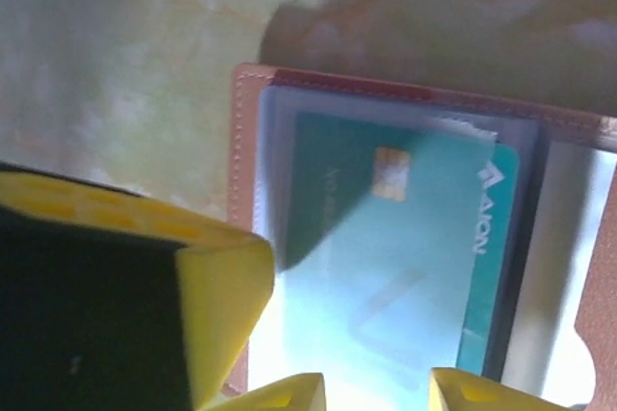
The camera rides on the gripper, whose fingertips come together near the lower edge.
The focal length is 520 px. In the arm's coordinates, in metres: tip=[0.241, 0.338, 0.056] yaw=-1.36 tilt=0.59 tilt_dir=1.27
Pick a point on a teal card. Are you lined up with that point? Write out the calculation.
Teal card: pixel (397, 259)
Spot straight below the gripper: (432, 341)
Gap right in the picture ≈ -0.008 m
Gap up in the picture ≈ 0.018 m
Picture right, in the arm's axes = (cos(yaw), sin(yaw)) = (cos(-1.36), sin(-1.36)) = (0.209, -0.978)
Picture up, in the arm's axes = (-sin(yaw), cos(yaw)) = (0.978, 0.209)
Move = gap right × picture right + gap up × picture up = -0.008 × (0.209, -0.978) + 0.018 × (0.978, 0.209) = (0.016, 0.012) m
New position = tip + move = (0.241, 0.338) + (0.016, 0.012) = (0.257, 0.350) m
Length of the move = √(0.016² + 0.012²) = 0.02000 m
Lined up (within 0.02 m)? 0.02000 ≥ 0.02, so no
